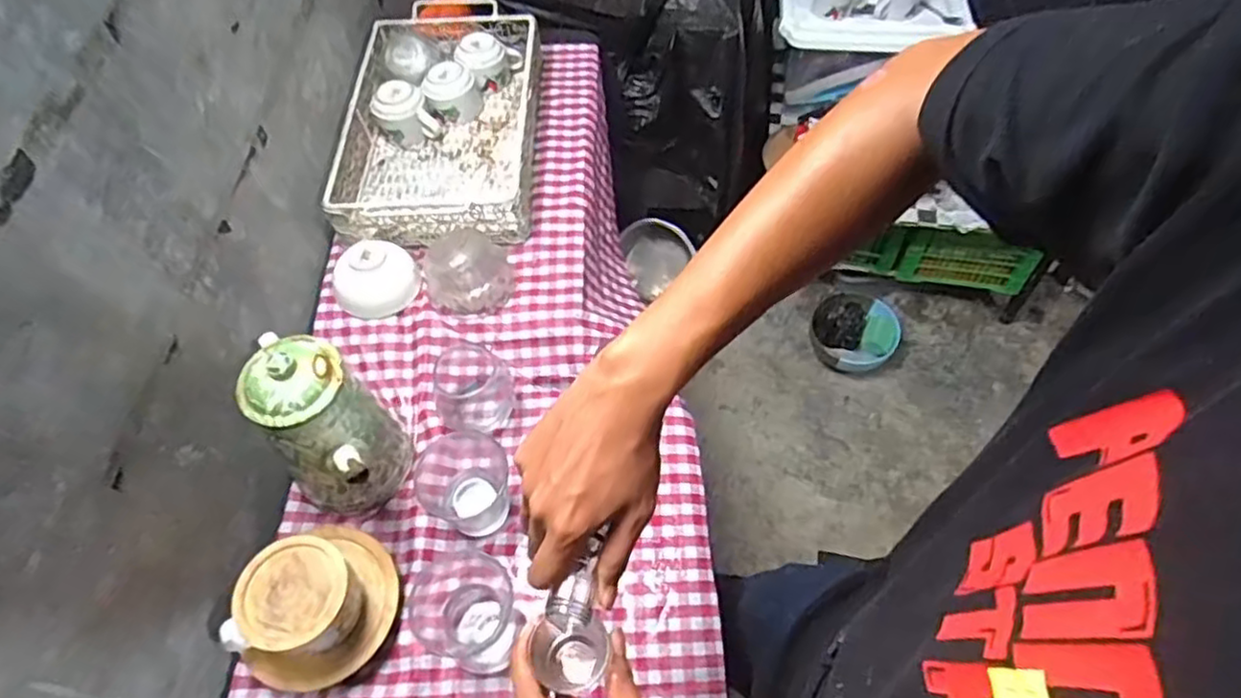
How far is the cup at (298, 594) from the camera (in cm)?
66.3
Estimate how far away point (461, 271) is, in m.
0.86
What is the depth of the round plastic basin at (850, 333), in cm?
170.8
